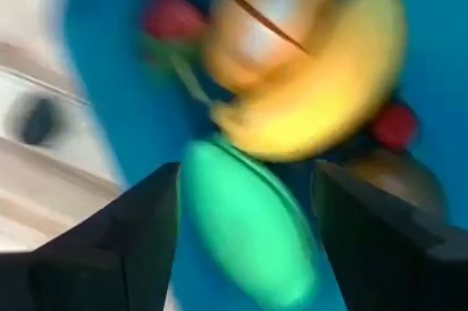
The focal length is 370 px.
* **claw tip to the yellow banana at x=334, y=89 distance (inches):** 2.3
